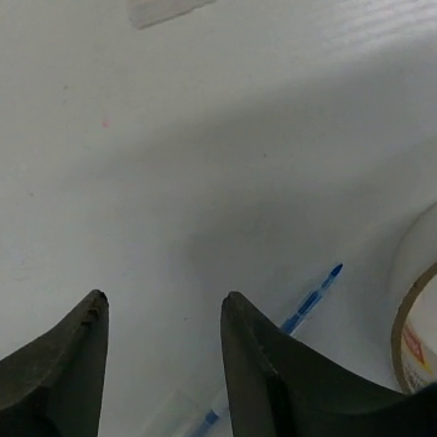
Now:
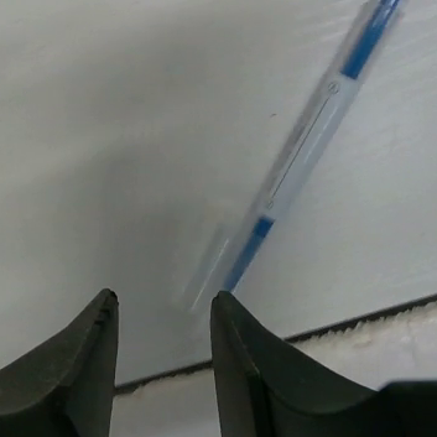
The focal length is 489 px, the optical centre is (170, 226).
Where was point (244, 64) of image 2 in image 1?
[164, 283]
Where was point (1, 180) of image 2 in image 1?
[23, 309]
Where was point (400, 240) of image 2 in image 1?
hidden
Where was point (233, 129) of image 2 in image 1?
[157, 319]
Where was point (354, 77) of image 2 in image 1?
hidden
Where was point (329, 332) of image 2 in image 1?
out of view
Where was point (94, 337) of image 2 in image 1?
on the gripper
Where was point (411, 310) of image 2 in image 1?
out of view
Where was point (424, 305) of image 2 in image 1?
out of view
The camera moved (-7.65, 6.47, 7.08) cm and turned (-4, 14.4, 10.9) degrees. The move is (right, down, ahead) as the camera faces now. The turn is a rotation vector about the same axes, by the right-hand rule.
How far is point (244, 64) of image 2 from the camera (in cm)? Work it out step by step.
Same point in image 1: (164, 283)
Lens distortion: small
Corrected for the turn = (164, 283) rotated by (4, -14.4, -10.9) degrees = (47, 262)
Shift in y = 262 - 64 = 198 px
Pixels from centre = 262 - 226 = 36 px
Depth = (focal length * move down - pixels from centre * move ahead) / shift = (489 * 6.47 - 36 * 7.08) / 198 = (3163.83 - 254.88) / 198 = 2908.95 / 198 = 14.7 cm
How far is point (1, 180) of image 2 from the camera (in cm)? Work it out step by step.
Same point in image 1: (23, 309)
Lens distortion: small
Corrected for the turn = (23, 309) rotated by (4, -14.4, -10.9) degrees = (-104, 323)
Shift in y = 323 - 180 = 143 px
Pixels from centre = 323 - 226 = 97 px
Depth = (focal length * move down - pixels from centre * move ahead) / shift = (489 * 6.47 - 97 * 7.08) / 143 = (3163.83 - 686.76) / 143 = 2477.07 / 143 = 17.3 cm
